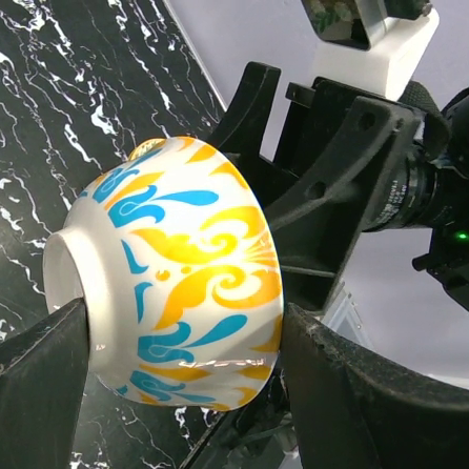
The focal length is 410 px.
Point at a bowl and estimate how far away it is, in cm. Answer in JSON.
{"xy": [163, 244], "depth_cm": 13.2}
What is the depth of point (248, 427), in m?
0.58
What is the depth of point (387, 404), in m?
0.07
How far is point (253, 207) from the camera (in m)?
0.14
